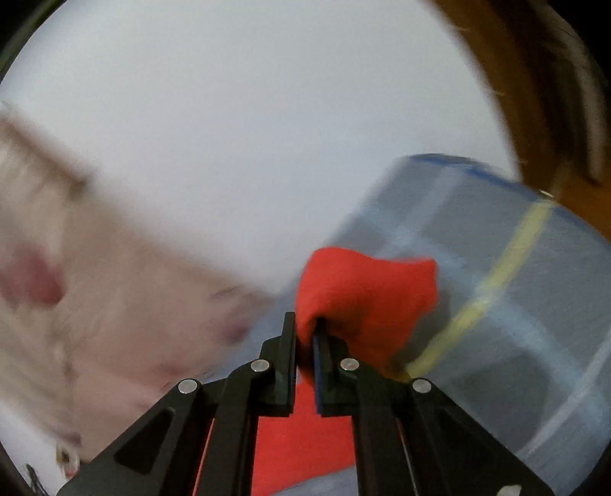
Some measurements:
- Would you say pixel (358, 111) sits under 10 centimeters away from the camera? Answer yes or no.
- no
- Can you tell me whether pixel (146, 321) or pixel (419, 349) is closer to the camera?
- pixel (419, 349)
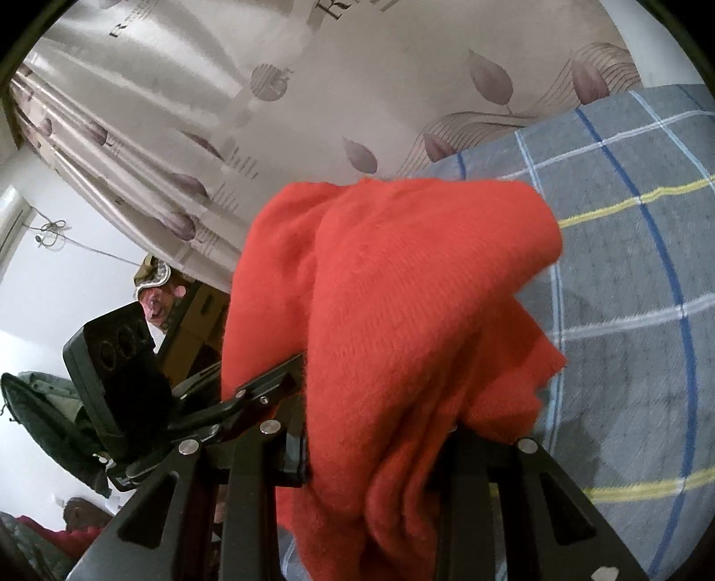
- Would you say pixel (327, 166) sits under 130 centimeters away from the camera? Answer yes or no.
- yes
